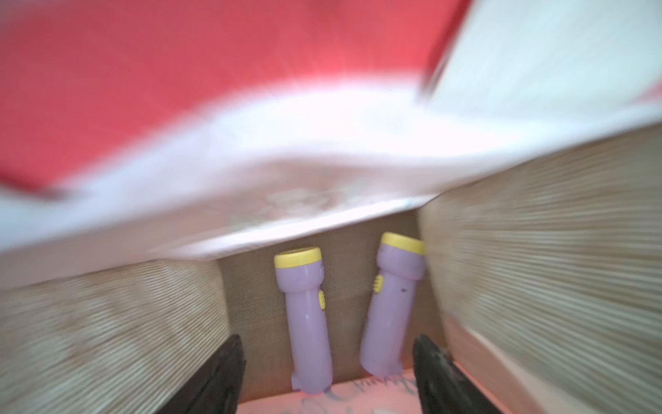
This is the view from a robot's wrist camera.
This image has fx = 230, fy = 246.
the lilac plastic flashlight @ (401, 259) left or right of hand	Right.
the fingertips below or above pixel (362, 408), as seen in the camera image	Above.
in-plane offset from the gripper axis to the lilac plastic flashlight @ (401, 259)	Right 6.8 centimeters / down 4.5 centimeters.
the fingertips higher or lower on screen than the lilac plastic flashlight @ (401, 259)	Lower.
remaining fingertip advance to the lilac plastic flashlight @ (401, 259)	10.9 centimeters.
